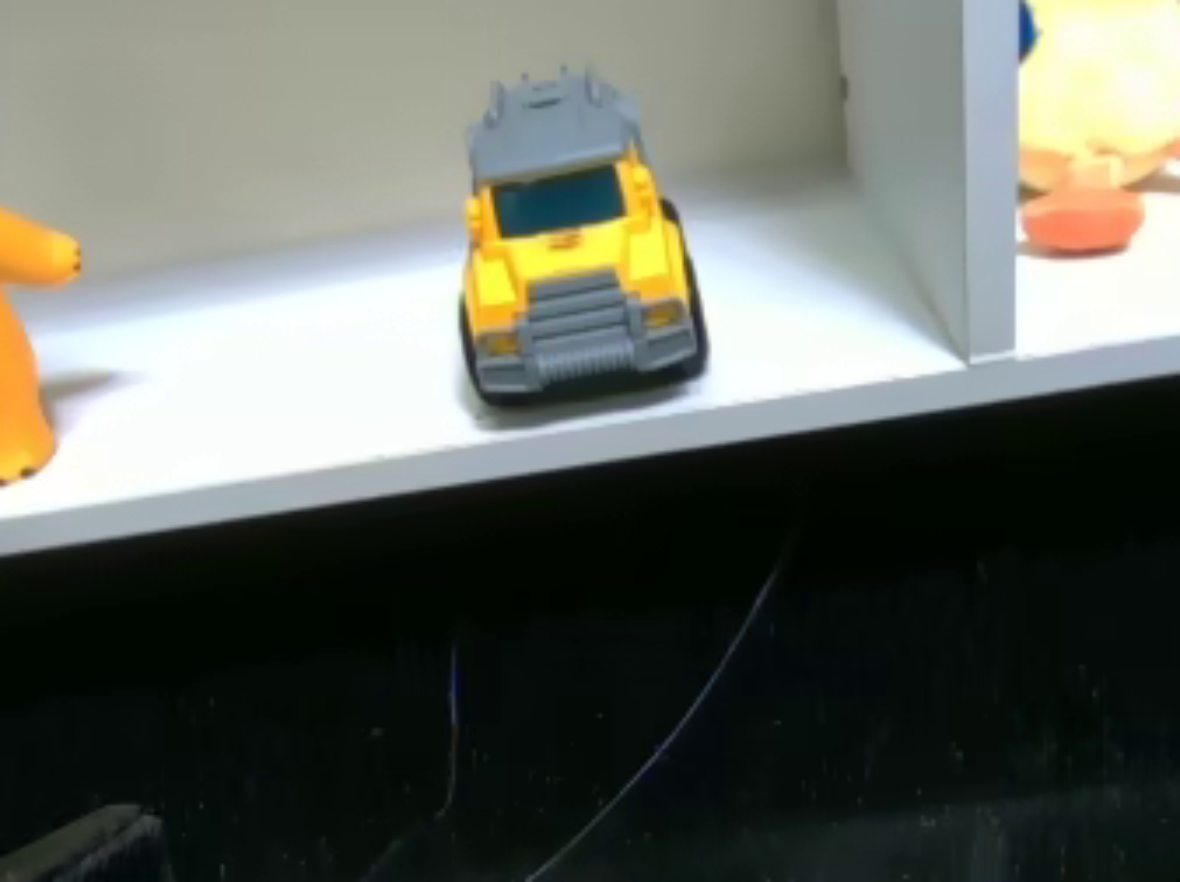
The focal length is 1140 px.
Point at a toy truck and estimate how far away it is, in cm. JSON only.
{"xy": [579, 302], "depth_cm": 28.3}
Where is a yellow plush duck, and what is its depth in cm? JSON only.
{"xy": [1115, 54], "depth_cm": 32.3}
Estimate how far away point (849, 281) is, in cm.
34.9
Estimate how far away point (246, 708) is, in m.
0.376
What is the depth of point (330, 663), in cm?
39.0
